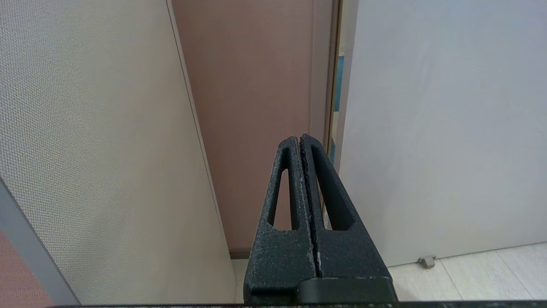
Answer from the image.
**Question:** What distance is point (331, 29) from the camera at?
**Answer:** 55.4 cm

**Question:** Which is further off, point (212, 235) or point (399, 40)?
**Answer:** Point (212, 235)

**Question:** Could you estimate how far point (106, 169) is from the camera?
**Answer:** 25.7 cm

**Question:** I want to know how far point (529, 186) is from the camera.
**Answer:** 70.7 cm

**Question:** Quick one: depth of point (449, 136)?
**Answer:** 59.1 cm

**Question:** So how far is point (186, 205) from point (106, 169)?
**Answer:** 23.5 cm

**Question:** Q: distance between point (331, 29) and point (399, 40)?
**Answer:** 14.1 cm

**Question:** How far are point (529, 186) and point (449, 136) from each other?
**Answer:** 32.6 cm

